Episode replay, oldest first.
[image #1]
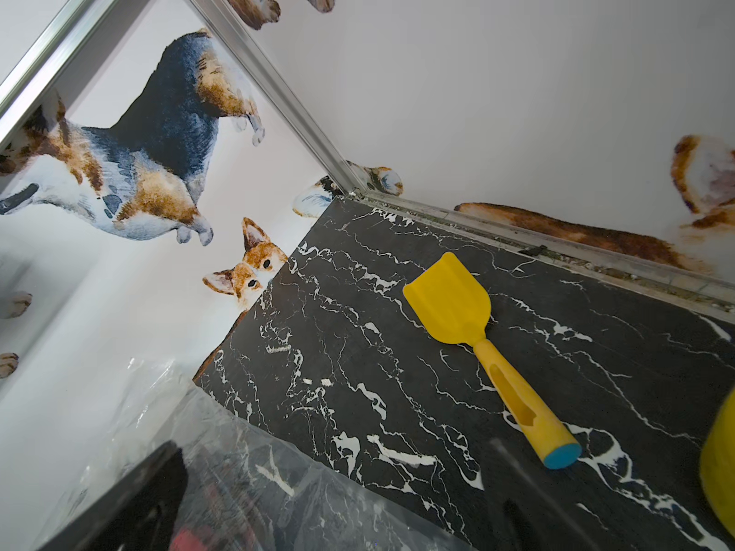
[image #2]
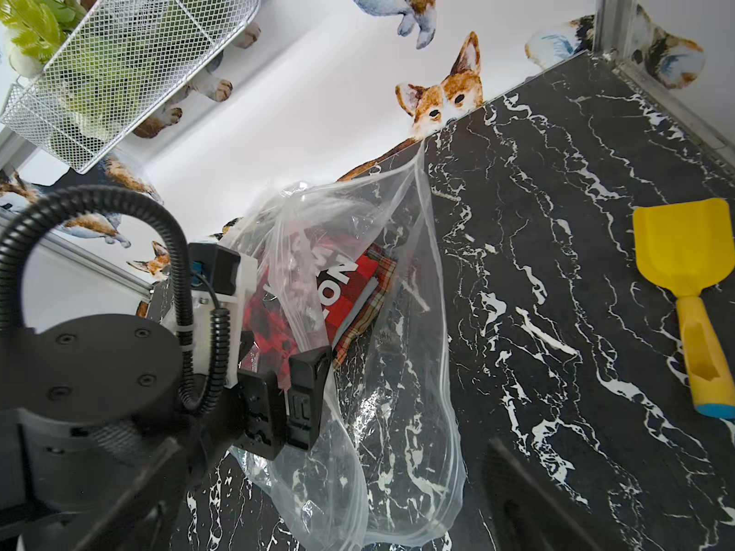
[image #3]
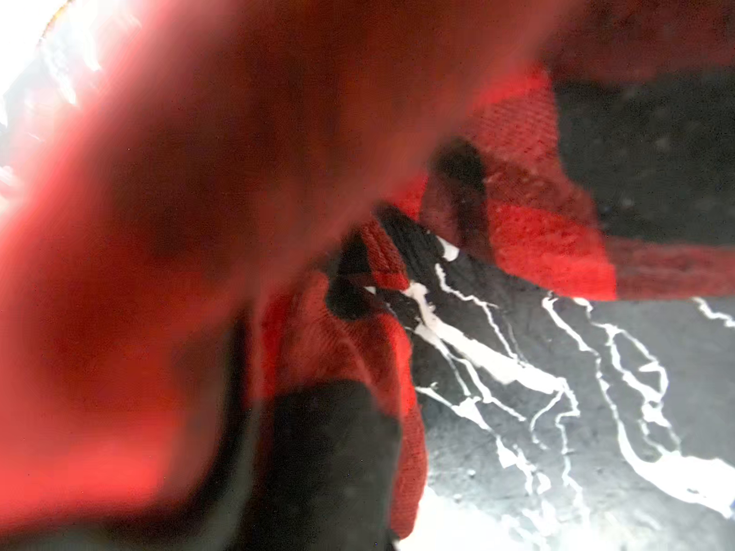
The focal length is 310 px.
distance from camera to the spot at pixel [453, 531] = 5.0 in
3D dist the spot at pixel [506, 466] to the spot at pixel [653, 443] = 1.9 in
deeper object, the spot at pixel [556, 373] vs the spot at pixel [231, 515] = the spot at pixel [556, 373]
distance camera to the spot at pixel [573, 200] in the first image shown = 12.1 in
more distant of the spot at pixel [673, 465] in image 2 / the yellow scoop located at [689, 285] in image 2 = the yellow scoop located at [689, 285] in image 2
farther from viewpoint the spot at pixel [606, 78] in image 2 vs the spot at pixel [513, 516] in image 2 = the spot at pixel [606, 78] in image 2
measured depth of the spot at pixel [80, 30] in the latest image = 9.8 in
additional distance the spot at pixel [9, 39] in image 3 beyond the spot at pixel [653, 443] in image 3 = 6.3 in
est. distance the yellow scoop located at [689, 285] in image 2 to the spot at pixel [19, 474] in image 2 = 19.4 in
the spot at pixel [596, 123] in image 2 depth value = 18.4 in
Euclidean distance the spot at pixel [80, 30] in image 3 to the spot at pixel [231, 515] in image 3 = 15.3 in
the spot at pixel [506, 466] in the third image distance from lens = 5.0 in
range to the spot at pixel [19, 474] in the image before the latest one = 3.6 in
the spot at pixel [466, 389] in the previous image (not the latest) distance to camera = 15.0 in
